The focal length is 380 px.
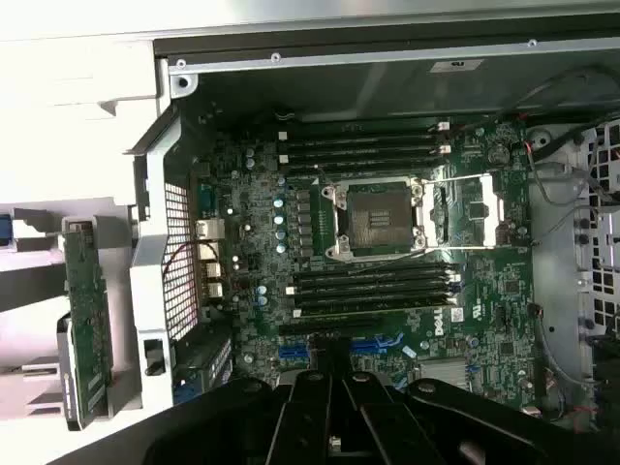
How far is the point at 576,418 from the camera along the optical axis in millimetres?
356

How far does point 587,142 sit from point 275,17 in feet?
1.07

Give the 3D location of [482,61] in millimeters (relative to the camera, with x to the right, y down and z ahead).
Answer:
(108, -109, 234)

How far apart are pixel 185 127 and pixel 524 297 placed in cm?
32.8

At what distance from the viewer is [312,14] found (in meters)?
0.20

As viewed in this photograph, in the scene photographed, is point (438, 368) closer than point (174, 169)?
No

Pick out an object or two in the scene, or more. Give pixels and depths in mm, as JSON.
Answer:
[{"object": "gpu", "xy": [88, 321], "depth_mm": 304}, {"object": "socket", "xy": [380, 217], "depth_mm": 349}, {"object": "motherboard", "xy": [388, 233], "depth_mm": 349}]

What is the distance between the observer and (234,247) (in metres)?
0.35

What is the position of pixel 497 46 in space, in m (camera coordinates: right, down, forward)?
(0.101, -0.103, 0.202)

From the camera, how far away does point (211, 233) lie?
31.9cm

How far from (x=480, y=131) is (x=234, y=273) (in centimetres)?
26.0

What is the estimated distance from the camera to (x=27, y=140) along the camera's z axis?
36.1cm

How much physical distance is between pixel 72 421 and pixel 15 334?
0.418ft

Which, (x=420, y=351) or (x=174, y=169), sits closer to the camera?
(x=174, y=169)

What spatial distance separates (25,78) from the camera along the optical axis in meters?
0.36

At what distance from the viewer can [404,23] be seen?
19.9 cm

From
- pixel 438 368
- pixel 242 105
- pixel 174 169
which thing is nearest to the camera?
pixel 174 169

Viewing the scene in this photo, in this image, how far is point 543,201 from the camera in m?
0.35
